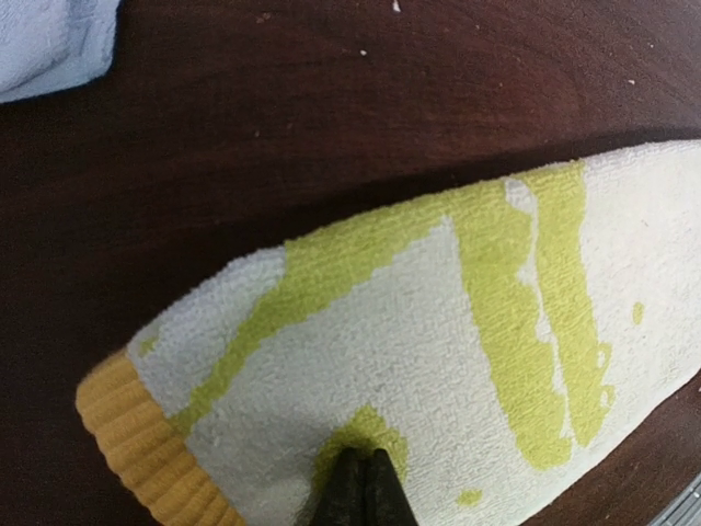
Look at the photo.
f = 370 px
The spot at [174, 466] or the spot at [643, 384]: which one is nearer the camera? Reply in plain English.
The nearer one is the spot at [174, 466].
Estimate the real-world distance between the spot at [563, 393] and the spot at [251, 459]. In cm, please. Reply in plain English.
Roughly 10.2 centimeters.
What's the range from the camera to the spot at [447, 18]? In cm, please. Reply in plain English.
Its depth is about 9.4 centimeters.
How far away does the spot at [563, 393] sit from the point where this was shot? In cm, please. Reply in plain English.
11.0 centimeters, roughly.
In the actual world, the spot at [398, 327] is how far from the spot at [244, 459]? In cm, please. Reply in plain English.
approx 5.0 centimeters
